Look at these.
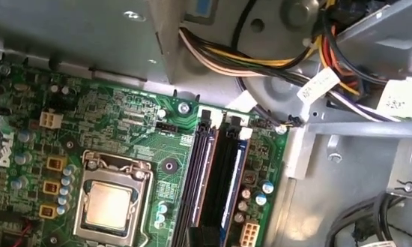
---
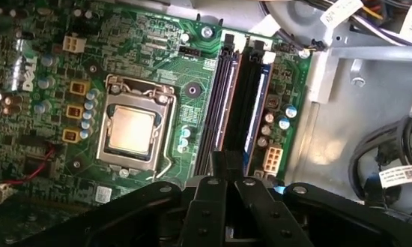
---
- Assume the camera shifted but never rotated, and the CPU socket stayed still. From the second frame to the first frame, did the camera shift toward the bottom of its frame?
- no
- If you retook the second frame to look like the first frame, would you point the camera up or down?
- up
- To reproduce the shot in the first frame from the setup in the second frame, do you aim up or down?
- up
